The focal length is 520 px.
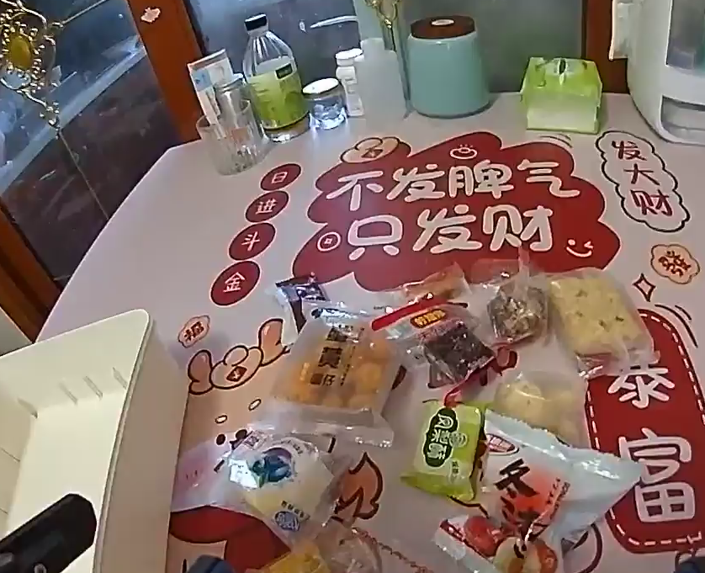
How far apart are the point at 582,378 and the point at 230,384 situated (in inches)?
11.45

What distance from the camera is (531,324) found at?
0.375m

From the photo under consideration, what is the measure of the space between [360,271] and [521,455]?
280mm

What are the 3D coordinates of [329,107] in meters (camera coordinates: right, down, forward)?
(-0.044, -0.273, 0.752)

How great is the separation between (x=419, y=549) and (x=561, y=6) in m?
0.762

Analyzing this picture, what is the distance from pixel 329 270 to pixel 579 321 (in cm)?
24.9

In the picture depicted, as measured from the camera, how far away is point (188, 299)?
0.544 m

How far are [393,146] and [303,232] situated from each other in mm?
192

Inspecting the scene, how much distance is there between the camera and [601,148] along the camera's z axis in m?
0.579

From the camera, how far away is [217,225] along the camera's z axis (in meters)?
0.639

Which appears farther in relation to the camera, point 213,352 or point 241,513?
point 213,352

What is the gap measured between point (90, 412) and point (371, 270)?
315 mm

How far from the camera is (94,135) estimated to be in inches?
63.42

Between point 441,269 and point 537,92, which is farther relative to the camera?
point 537,92

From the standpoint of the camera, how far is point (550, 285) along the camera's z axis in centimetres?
39.4

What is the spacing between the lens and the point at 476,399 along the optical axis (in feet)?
1.193

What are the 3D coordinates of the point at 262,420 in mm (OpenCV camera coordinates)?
(-70, 97, 375)

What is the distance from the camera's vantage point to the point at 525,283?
0.401 meters

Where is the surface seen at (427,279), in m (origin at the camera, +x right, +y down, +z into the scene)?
(0.064, -0.006, 0.440)

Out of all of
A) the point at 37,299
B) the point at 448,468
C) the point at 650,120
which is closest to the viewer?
the point at 448,468

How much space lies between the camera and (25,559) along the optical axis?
108 millimetres

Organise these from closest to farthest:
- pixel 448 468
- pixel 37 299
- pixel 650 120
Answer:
1. pixel 448 468
2. pixel 650 120
3. pixel 37 299

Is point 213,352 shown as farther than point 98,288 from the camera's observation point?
No
